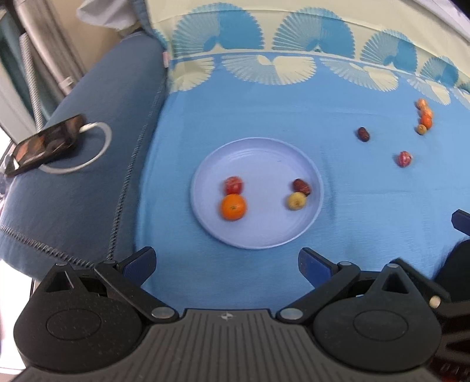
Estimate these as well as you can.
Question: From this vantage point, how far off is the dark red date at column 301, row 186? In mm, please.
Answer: Around 327 millimeters

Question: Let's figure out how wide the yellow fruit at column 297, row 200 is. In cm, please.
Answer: Around 3.0 centimeters

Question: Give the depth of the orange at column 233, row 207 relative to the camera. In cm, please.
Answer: Around 31.1 centimeters

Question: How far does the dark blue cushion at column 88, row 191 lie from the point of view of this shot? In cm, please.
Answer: Around 25.3 centimeters

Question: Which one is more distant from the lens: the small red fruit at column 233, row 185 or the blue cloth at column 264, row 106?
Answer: The blue cloth

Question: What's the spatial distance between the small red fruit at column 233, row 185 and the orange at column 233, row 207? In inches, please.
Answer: Around 1.5 inches

